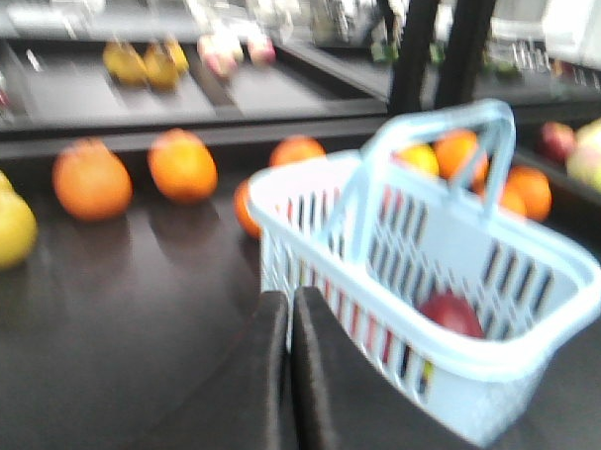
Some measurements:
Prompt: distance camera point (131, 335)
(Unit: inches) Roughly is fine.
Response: It's about 19 in away.

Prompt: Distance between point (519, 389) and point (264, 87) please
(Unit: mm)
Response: Estimated: 1125 mm.

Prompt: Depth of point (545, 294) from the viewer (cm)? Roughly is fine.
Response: The camera is 43 cm from point (545, 294).

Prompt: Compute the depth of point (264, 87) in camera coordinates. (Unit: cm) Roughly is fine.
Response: It's about 135 cm away.

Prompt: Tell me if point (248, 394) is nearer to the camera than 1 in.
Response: Nope.

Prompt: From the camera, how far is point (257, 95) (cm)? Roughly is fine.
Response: 127 cm from the camera.

